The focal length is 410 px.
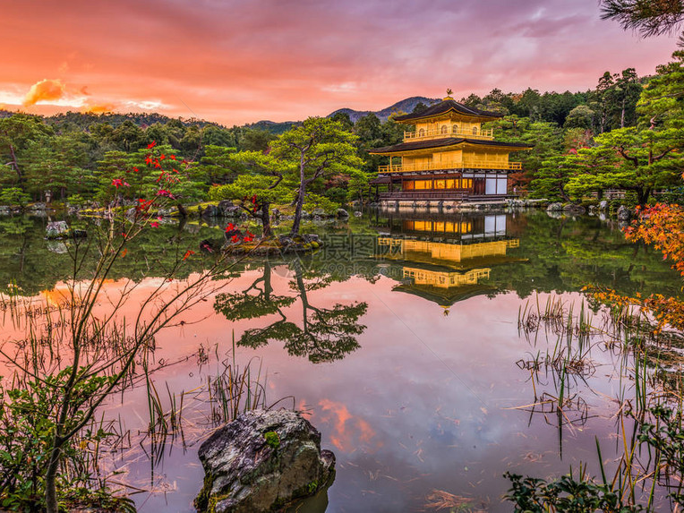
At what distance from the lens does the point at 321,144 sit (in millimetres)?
16021

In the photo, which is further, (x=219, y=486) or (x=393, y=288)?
(x=393, y=288)

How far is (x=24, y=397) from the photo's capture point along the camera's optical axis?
10.1ft

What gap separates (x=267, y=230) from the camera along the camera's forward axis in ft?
52.4

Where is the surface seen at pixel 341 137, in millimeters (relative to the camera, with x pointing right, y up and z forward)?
(-22, 4542, 15727)

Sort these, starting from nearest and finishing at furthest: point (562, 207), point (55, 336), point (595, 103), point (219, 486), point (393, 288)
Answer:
1. point (219, 486)
2. point (55, 336)
3. point (393, 288)
4. point (562, 207)
5. point (595, 103)

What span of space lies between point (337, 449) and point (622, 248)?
54.3 ft

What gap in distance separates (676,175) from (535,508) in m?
27.3

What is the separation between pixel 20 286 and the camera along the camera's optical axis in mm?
10678

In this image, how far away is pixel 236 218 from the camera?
30959 mm

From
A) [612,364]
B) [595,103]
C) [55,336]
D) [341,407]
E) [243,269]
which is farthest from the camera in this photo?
[595,103]

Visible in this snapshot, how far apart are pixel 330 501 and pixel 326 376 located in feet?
7.78

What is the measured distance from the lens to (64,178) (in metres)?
35.5

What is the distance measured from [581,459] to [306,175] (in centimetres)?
2099

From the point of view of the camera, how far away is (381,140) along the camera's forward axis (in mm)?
49878

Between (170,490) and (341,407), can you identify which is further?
(341,407)

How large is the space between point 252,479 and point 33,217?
121 ft

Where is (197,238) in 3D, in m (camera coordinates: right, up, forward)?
(-7.30, 0.91, 20.72)

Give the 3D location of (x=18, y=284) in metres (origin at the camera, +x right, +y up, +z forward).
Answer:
(-8.60, -0.73, 10.84)

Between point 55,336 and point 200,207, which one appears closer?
point 55,336

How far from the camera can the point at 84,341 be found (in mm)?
6361

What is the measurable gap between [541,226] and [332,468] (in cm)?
2324

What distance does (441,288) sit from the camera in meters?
10.9
